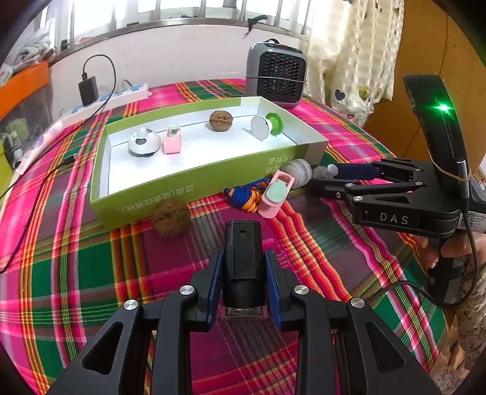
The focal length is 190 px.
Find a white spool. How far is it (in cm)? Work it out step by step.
Pixel: (296, 172)
Endpoints: (290, 160), (305, 184)
Size in pixels = √((305 − 290)² + (184 − 160)²) = 28 px
Actual size ≈ 2.6 cm
Depth = focal length × actual size / size in pixels = 190 × 2.6 / 28 = 17.6 cm
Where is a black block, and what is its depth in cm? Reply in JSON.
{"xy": [243, 261], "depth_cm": 10.7}
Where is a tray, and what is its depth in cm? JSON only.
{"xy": [188, 185], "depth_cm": 14.0}
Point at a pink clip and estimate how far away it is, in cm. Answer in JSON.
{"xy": [275, 194], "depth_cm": 14.3}
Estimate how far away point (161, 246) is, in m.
0.13
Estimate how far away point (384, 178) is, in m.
0.16
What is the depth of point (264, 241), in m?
0.14
